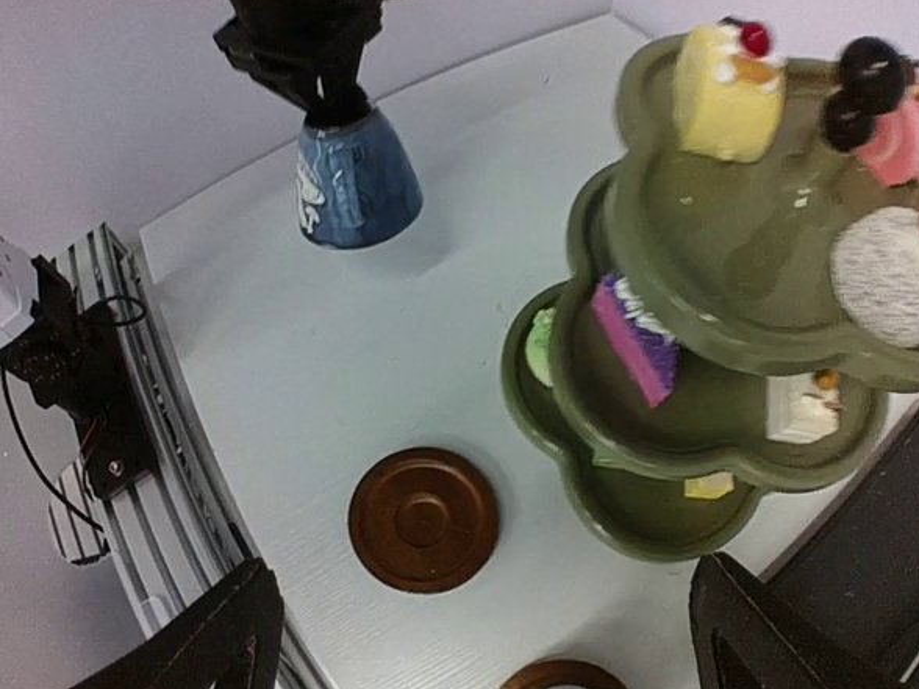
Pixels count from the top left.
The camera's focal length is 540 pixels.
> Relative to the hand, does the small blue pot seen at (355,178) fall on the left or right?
Going by the photo, left.
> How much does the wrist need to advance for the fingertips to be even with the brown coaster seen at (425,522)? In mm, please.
Estimated 205 millimeters.
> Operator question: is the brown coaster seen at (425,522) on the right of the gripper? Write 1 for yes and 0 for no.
0
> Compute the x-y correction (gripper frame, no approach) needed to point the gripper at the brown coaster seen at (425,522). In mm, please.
Shift 43 millimeters to the left and 207 millimeters down.
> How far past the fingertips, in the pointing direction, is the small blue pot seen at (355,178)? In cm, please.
28.1 centimeters or so.
